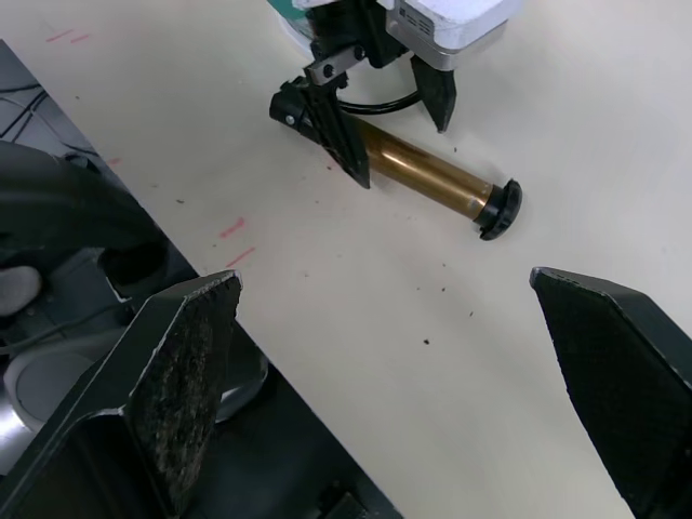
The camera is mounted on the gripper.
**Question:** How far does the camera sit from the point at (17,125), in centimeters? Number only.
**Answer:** 96

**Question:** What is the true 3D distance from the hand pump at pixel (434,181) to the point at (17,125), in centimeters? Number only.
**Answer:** 109

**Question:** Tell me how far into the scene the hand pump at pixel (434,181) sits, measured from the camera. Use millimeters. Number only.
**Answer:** 279

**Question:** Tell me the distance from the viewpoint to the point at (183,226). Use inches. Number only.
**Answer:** 11

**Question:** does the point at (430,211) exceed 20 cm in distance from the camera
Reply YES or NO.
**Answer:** YES.

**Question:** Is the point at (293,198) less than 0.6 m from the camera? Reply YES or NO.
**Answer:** YES.

